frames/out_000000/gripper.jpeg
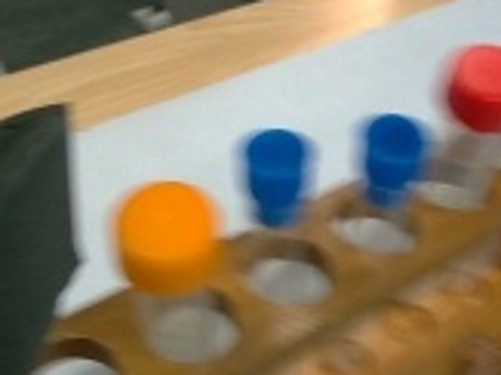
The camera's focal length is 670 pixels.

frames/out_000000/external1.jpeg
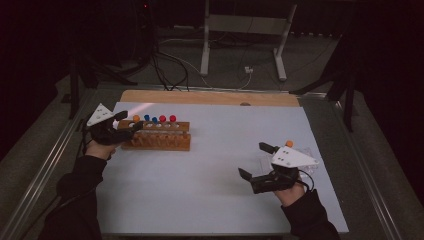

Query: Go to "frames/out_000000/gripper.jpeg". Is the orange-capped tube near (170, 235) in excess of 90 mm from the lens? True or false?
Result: true
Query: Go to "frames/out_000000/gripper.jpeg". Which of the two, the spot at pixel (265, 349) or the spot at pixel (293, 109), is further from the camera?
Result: spot at pixel (293, 109)
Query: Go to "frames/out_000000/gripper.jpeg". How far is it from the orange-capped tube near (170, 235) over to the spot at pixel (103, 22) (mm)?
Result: 1583
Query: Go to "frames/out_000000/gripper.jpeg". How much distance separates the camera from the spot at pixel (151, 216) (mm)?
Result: 129
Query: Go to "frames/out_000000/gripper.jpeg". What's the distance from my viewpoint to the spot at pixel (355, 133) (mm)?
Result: 352
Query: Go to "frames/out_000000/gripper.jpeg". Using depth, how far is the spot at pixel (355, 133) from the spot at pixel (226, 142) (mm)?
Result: 69
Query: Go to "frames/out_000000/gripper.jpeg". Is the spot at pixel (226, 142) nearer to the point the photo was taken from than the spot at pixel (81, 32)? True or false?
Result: true
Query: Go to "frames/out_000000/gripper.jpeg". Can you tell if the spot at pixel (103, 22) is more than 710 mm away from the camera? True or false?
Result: true
